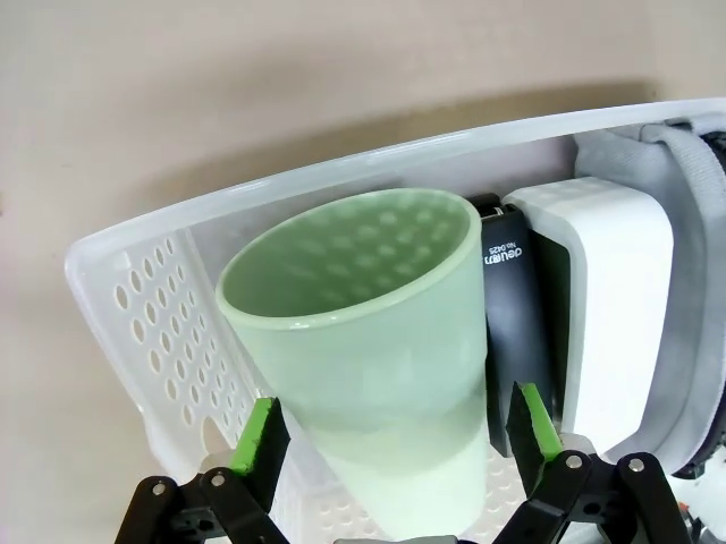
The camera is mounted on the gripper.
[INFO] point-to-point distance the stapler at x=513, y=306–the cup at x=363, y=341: 3.3 inches
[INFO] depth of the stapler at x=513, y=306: 6.2 inches
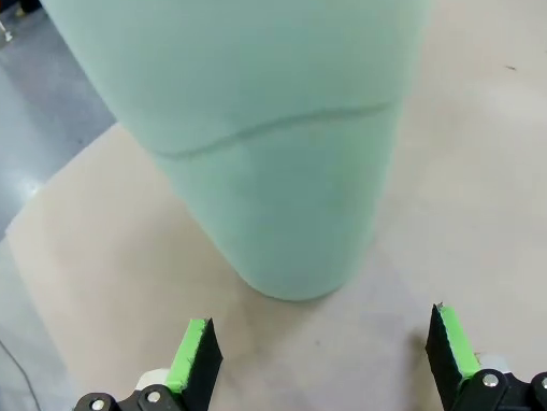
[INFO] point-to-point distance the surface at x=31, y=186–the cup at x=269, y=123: 63.5 inches
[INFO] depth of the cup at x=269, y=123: 2.6 inches
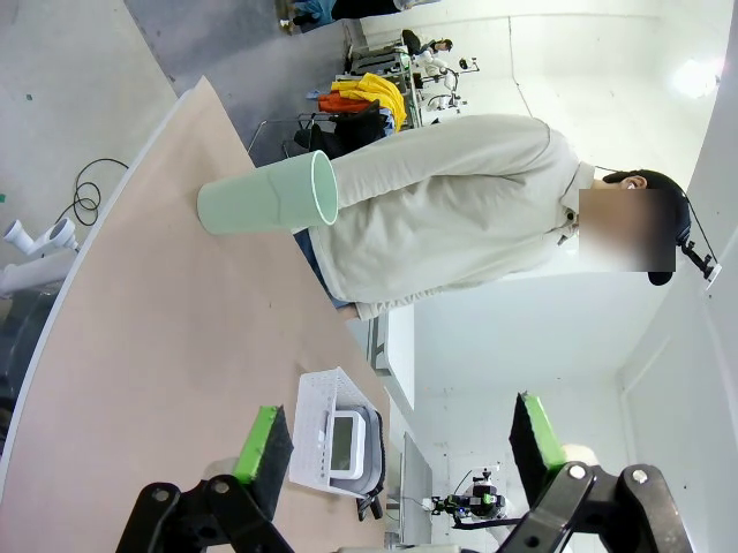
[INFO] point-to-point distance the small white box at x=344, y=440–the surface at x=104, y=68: 56.7 inches
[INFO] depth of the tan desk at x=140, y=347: 14.4 inches
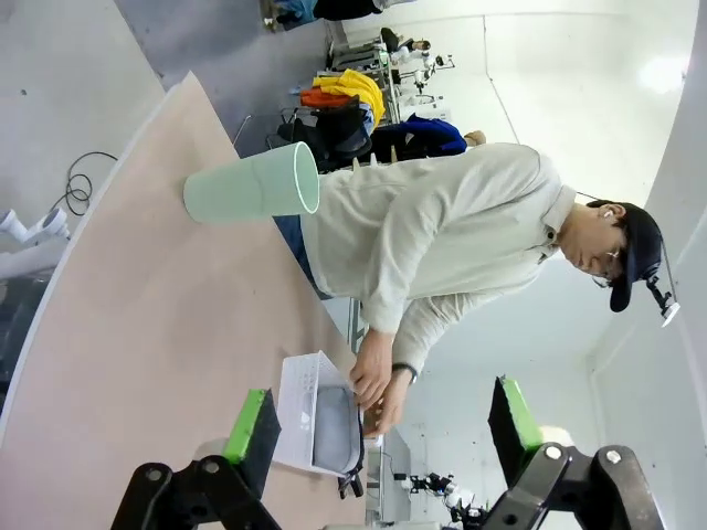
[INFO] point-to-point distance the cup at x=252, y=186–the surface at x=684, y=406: 108.9 inches
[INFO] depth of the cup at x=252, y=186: 17.4 inches
